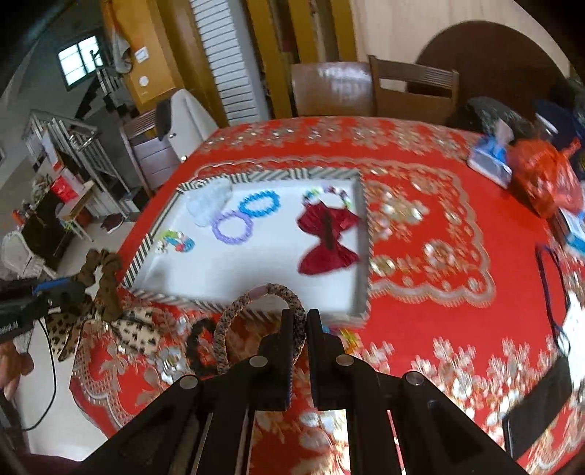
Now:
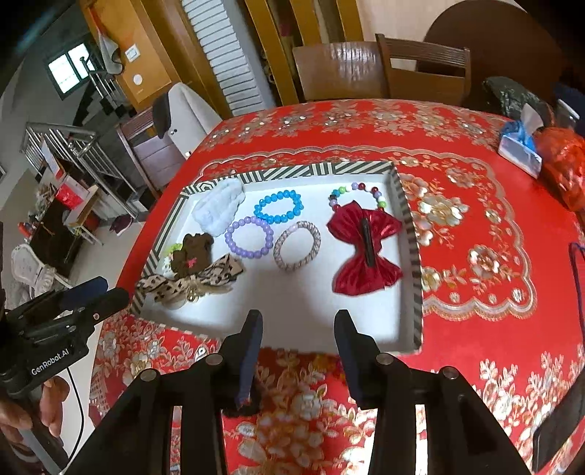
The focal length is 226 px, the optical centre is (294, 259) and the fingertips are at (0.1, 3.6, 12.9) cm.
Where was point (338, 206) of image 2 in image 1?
[309, 205]
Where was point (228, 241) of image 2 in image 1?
[214, 230]
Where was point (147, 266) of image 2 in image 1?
[142, 247]
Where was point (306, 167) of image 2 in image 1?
[285, 172]
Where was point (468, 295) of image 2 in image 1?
[421, 281]
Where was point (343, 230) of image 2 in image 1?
[309, 224]
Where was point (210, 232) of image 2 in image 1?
[199, 222]
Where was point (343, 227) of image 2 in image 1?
[309, 222]
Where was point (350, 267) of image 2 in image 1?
[313, 253]
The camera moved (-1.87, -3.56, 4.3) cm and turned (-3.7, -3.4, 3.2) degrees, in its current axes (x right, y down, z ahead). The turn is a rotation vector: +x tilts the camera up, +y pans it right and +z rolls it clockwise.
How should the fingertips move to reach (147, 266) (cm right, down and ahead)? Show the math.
Same point in image 1: (142, 247)
Lens distortion: too large to triangulate
Depth ≈ 26.6 cm
Right of the camera ≈ -20.5 cm
Down from the camera ≈ 1.0 cm
From the fingertips = (right, down, depth) − fingertips = (-20.5, 1.0, 26.6) − (0.1, 3.6, 12.9) = (-20.6, -2.6, 13.7) cm
Is that point where the fingertips would close? no
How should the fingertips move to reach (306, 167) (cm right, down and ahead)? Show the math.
Same point in image 1: (285, 172)
Lens distortion: too large to triangulate
Depth ≈ 28.0 cm
Right of the camera ≈ 1.5 cm
Down from the camera ≈ -12.1 cm
From the fingertips = (right, down, depth) − fingertips = (1.5, -12.1, 28.0) − (0.1, 3.6, 12.9) = (1.4, -15.7, 15.1) cm
Is that point where the fingertips would close? no
